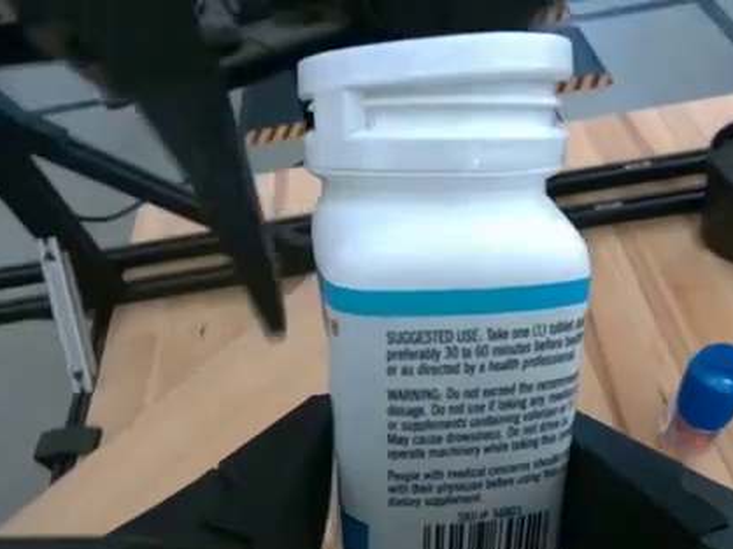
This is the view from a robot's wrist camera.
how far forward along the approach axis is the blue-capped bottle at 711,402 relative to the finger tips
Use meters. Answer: 0.239
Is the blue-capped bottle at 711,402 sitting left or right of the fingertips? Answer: right
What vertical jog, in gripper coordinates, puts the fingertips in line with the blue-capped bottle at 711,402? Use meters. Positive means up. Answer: -0.129
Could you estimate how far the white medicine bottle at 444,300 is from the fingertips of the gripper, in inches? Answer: 1.6
